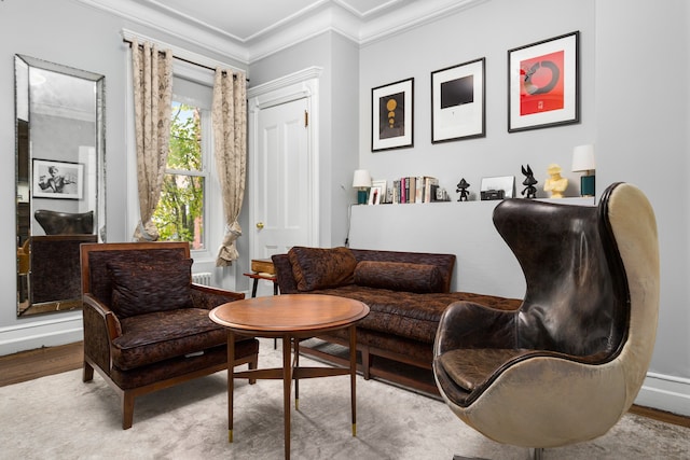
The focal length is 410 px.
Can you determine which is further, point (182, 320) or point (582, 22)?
point (582, 22)

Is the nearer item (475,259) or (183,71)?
(475,259)

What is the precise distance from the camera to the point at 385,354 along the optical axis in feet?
8.59

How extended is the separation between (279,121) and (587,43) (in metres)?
2.87

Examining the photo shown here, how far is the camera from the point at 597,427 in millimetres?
1354

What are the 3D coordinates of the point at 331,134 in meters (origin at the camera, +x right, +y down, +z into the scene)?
(-0.13, -0.94, 3.97)

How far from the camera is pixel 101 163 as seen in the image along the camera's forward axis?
3.56 m

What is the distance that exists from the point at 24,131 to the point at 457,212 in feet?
11.3

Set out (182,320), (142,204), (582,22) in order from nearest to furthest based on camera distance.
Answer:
(182,320)
(582,22)
(142,204)

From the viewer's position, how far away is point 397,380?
255cm

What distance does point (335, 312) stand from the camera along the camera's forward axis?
1.92m

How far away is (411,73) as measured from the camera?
3.88 m

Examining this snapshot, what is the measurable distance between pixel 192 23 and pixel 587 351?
172 inches

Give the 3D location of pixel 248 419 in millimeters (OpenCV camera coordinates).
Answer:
(-503, 990, 2125)

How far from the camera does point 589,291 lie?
169 centimetres

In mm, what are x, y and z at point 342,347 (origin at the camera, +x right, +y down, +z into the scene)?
(-22, 952, 3301)

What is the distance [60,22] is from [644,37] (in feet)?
13.9

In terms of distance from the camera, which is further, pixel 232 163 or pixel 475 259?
pixel 232 163

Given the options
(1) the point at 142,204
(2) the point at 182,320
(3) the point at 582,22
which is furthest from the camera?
(1) the point at 142,204

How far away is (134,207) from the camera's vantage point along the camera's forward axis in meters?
3.80

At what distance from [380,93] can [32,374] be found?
144 inches

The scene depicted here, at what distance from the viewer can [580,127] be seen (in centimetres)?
293

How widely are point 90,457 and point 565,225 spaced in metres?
2.31
